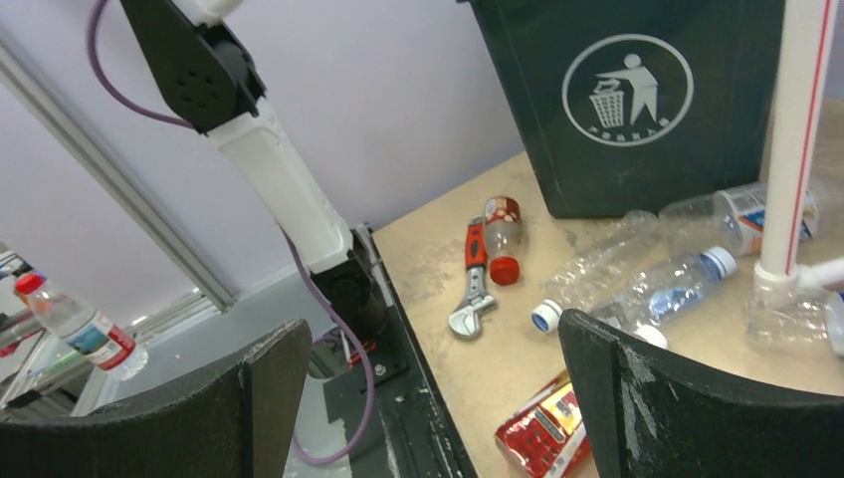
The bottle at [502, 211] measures 5 cm across.
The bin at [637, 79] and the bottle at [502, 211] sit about 26 cm from each other.
